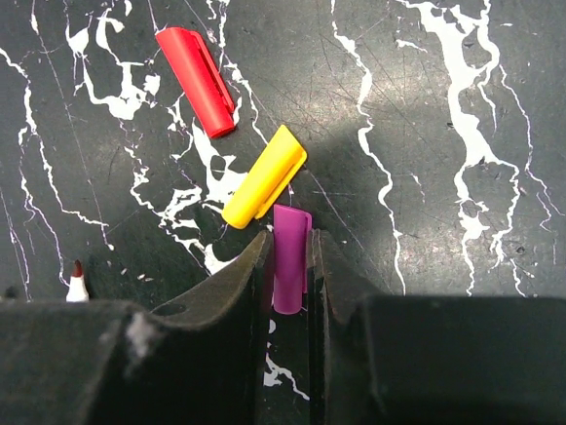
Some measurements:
To slide the red cap near <196, 67> to the nearest side edge of the photo, which way should it move, right or left?
=> left
To swap the purple cap near <290, 225> and the red cap near <196, 67>, which way should someone at the camera slide the red cap near <196, 67>, right or left?
=> right
